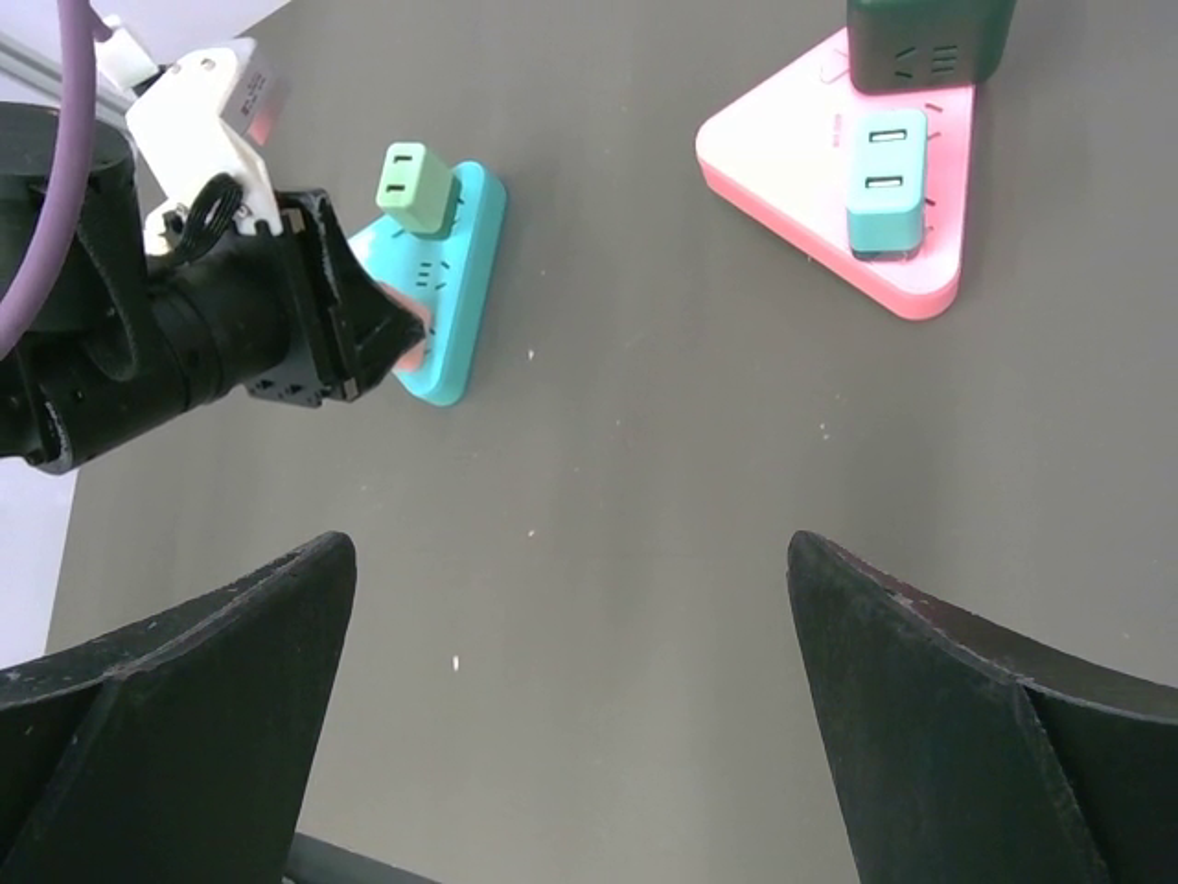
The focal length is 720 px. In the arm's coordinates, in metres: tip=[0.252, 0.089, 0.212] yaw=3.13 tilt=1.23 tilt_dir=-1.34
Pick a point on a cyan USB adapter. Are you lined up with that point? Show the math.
Cyan USB adapter: at (889, 148)
Going straight down, the gripper lands at: (830, 604)
Error right in the picture ≈ 0.057 m
Error up in the picture ≈ 0.153 m
Picture right, in the arm's axes = (cos(yaw), sin(yaw)) = (cos(3.13), sin(3.13)) = (-1.000, 0.012)
Picture up, in the arm's axes = (-sin(yaw), cos(yaw)) = (-0.012, -1.000)
Move = error right · picture right + error up · picture up = 0.057 · (-1.000, 0.012) + 0.153 · (-0.012, -1.000) = (-0.059, -0.152) m
Goal = tip + move = (0.252, 0.089) + (-0.059, -0.152) = (0.193, -0.063) m
Length of the move = √((-0.059)² + (-0.152)²) = 0.163 m
Lined up (within 0.02 m)? 0.163 ≥ 0.02, so no
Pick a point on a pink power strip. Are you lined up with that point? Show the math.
Pink power strip: at (775, 155)
Going straight down, the gripper lands at: (830, 604)
Error right in the picture ≈ 0.008 m, ignoring height (the point only appears left of the landing spot because of the viewpoint)
Error up in the picture ≈ 0.192 m
Picture right, in the arm's axes = (cos(yaw), sin(yaw)) = (cos(3.13), sin(3.13)) = (-1.000, 0.012)
Picture up, in the arm's axes = (-sin(yaw), cos(yaw)) = (-0.012, -1.000)
Move = error right · picture right + error up · picture up = 0.008 · (-1.000, 0.012) + 0.192 · (-0.012, -1.000) = (-0.010, -0.192) m
Goal = tip + move = (0.252, 0.089) + (-0.010, -0.192) = (0.242, -0.103) m
Length of the move = √((-0.010)² + (-0.192)²) = 0.192 m
Lined up (within 0.02 m)? 0.192 ≥ 0.02, so no
